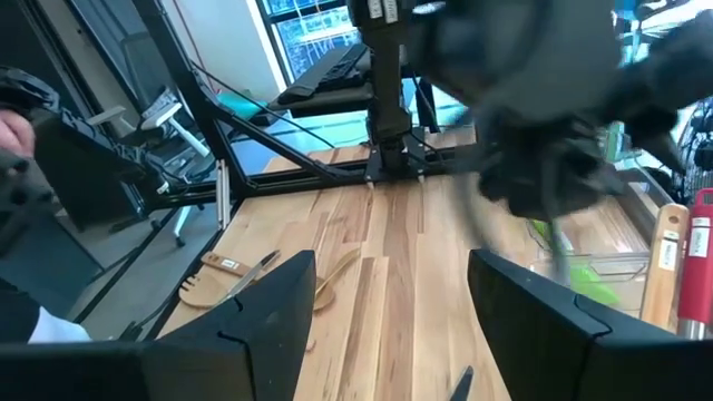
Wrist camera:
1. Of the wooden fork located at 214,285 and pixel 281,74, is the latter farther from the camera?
Yep.
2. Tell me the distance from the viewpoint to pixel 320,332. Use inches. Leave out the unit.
19.6
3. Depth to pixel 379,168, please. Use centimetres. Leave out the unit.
77.0
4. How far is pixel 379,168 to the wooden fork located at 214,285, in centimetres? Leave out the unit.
39.2
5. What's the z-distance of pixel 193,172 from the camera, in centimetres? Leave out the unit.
235.2
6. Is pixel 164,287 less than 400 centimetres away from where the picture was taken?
Yep.
